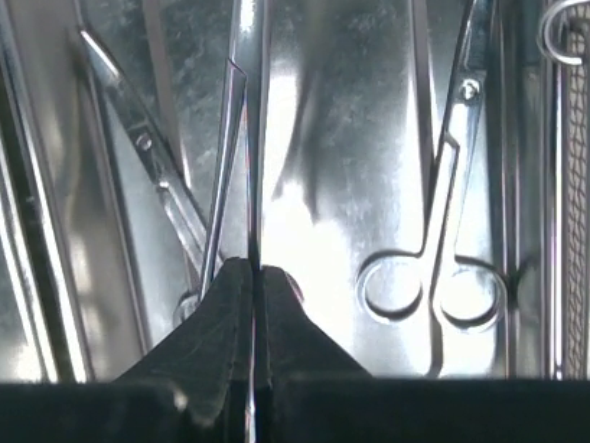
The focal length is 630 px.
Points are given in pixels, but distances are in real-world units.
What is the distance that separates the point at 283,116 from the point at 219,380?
15.4cm

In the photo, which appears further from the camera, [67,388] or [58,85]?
[58,85]

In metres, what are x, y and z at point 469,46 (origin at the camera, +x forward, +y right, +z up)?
(0.208, 0.058, 0.058)

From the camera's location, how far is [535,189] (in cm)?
21.5

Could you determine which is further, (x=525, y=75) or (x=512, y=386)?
(x=525, y=75)

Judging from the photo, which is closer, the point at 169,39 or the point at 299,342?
the point at 299,342

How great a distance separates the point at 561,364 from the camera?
204mm

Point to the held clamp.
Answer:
[251, 36]

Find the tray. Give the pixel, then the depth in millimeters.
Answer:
(355,52), 214 millimeters

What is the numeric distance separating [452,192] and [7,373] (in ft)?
0.662

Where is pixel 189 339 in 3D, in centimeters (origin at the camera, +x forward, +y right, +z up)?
(9.5, -1.6, -1.8)

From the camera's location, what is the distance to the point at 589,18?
0.503 ft

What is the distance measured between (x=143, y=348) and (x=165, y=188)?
0.229 feet

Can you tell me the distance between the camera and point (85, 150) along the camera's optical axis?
0.228 meters

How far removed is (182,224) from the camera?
0.238 metres

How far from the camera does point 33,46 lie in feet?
0.636

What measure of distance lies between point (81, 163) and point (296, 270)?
0.090 m

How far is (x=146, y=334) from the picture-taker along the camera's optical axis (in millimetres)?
254

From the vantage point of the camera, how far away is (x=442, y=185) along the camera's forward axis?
22.4 cm
